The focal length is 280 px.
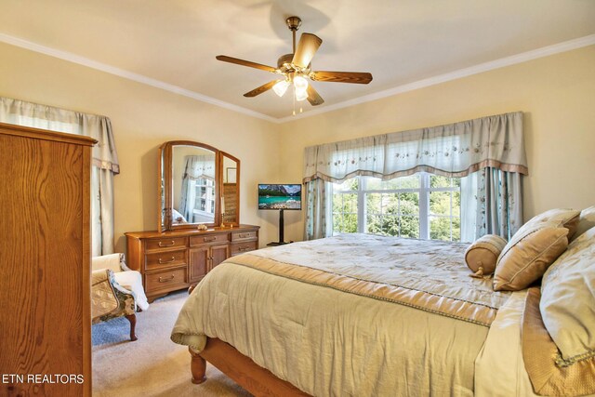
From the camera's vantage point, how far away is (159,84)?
3.61 meters

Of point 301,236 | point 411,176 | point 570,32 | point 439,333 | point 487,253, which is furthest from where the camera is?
point 301,236

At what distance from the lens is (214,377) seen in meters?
1.90

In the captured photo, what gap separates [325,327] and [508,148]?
2.97 m

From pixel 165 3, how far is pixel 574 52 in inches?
147

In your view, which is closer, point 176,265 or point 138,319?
point 138,319

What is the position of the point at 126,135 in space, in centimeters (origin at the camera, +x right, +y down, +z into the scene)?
(-209, -78, 339)

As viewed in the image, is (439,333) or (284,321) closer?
(439,333)

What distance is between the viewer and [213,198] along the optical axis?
4070 mm

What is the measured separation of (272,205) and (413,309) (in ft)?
11.9

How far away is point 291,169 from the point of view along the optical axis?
16.6 ft

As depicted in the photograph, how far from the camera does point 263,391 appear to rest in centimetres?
146

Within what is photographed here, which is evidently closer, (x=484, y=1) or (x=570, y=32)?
(x=484, y=1)

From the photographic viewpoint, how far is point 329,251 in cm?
210

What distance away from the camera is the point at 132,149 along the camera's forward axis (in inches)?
135

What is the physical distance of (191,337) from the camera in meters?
1.78

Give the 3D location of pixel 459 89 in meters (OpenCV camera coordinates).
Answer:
(1.94, -1.30, 3.31)

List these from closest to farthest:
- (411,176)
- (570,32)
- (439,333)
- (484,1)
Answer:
(439,333) → (484,1) → (570,32) → (411,176)

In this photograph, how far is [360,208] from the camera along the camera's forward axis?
4242 mm

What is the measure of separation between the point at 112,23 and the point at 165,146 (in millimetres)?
1425

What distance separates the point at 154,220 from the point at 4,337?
9.65 feet

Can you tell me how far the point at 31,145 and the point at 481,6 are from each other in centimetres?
295

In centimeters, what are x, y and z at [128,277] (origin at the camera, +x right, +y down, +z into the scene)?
(-159, 75, 261)
